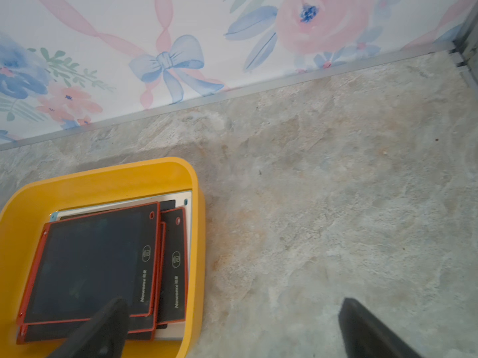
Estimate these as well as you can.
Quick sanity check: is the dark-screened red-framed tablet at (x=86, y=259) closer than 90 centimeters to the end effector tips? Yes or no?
yes
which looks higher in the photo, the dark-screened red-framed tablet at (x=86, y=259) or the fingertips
the dark-screened red-framed tablet at (x=86, y=259)
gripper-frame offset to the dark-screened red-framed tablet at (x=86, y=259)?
23.2 centimeters to the left; 16.4 centimeters down; 19.4 centimeters forward
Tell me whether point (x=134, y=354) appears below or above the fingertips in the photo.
below
